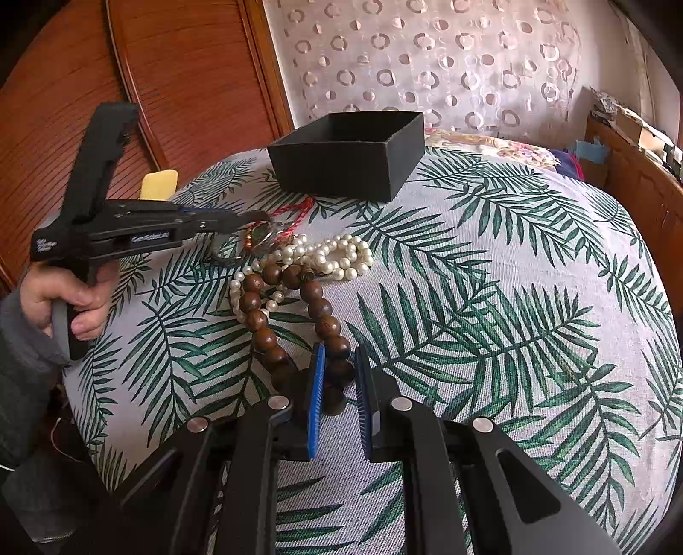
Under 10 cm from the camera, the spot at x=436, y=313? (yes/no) no
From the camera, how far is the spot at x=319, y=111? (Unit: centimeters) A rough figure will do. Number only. 191
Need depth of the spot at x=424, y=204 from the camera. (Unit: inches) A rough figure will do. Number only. 8
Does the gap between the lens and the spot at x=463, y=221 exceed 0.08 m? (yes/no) yes
